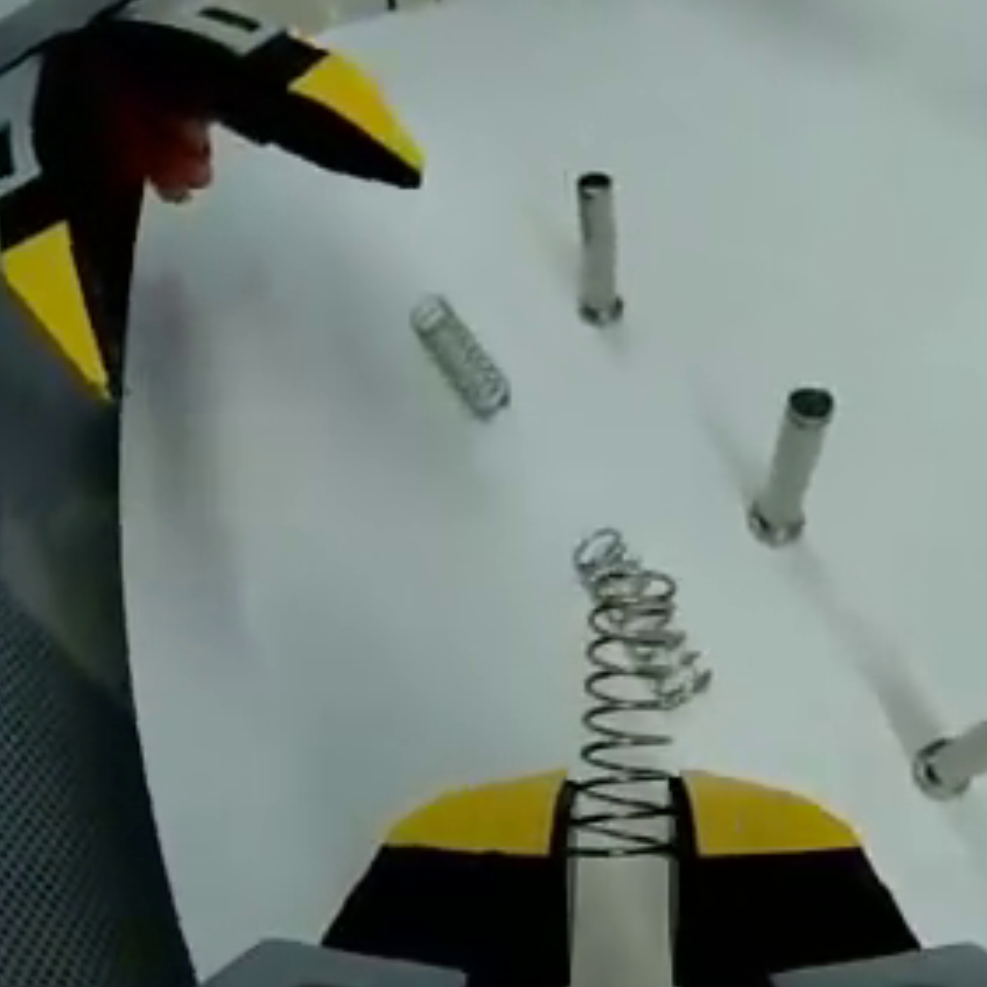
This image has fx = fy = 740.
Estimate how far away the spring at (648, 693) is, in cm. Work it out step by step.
Real span ≈ 2.9 cm
Edge pixels: (586, 692), (694, 695)
Span in the image = √((694 - 586)² + (695 - 692)²) = 108 px
Depth = focal length × real span / span in the image = 740 × 2.9 / 108 = 19.9 cm
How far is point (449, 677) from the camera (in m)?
0.20
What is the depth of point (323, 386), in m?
0.26
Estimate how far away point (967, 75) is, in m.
0.41
